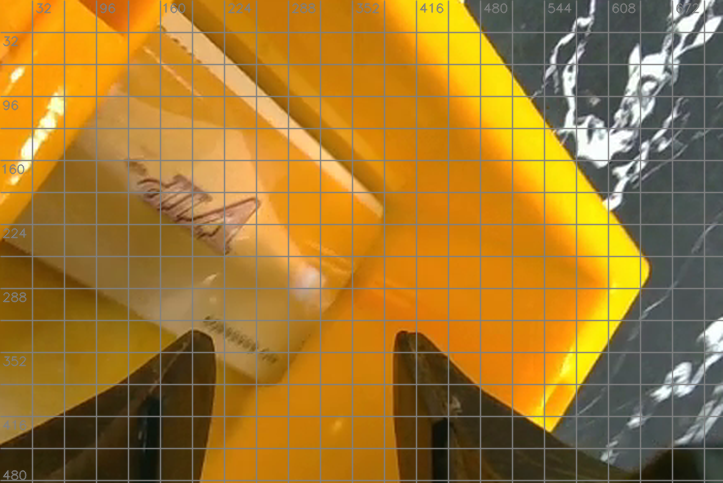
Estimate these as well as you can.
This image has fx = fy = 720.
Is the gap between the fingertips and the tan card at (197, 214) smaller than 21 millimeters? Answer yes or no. no
